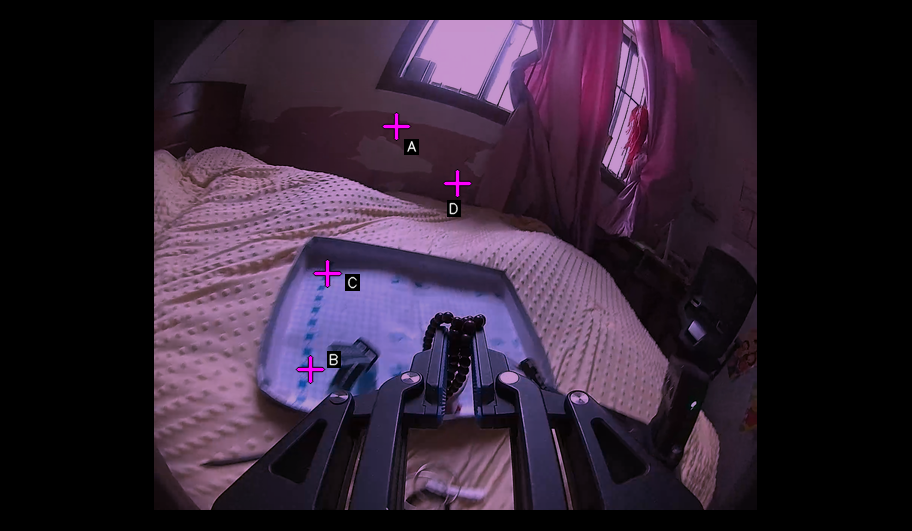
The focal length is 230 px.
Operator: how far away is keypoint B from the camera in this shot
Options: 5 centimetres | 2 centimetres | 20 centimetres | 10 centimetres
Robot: 20 centimetres
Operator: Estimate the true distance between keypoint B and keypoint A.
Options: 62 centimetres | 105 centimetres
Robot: 105 centimetres
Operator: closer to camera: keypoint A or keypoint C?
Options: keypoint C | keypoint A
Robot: keypoint C
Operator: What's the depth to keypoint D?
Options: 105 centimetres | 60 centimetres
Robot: 105 centimetres
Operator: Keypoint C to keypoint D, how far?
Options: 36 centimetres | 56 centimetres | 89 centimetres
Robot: 89 centimetres
